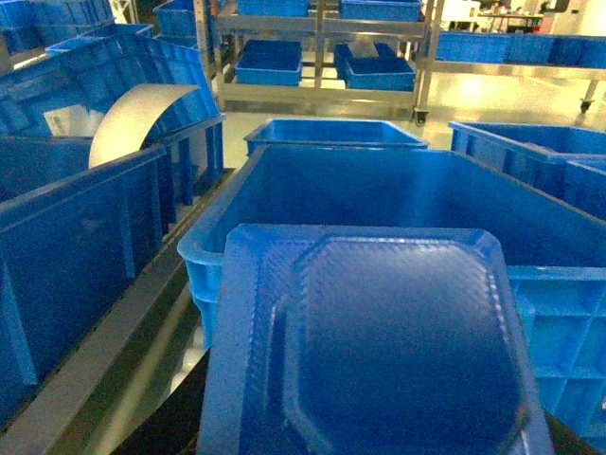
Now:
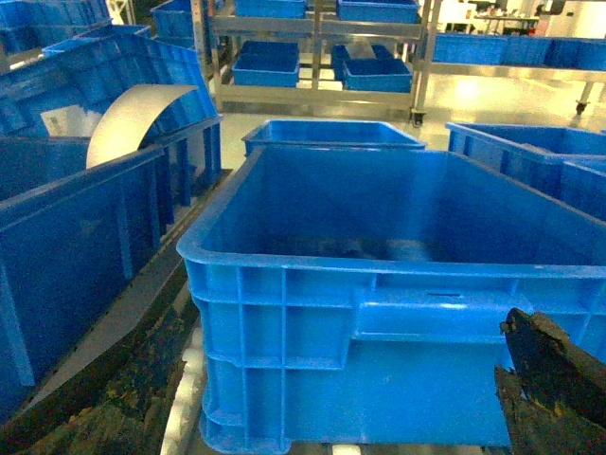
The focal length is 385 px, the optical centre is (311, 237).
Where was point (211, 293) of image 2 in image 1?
[212, 294]
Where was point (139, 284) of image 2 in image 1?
[142, 284]
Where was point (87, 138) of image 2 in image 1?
[90, 138]
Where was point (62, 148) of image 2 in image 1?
[65, 148]
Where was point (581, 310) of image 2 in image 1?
[584, 312]
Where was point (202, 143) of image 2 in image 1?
[204, 142]
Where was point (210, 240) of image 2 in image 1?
[211, 240]
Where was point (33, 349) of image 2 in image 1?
[35, 348]
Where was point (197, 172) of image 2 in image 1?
[199, 171]
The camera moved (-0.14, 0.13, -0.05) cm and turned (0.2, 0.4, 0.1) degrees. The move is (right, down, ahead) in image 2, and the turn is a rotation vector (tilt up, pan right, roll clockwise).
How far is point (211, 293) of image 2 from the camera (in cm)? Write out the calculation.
In image 1: (212, 294)
Lens distortion: small
Without the rotation = (212, 294) rotated by (-0.2, -0.4, -0.1) degrees = (209, 296)
Parallax in y = 296 - 293 = 3 px, too small to triangulate
Depth by eye ≈ 22.9 cm
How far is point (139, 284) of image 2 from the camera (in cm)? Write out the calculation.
In image 1: (142, 284)
Lens distortion: small
Without the rotation = (142, 284) rotated by (-0.2, -0.4, -0.1) degrees = (139, 286)
Parallax in y = 286 - 284 = 2 px, too small to triangulate
Depth by eye ≈ 47.0 cm
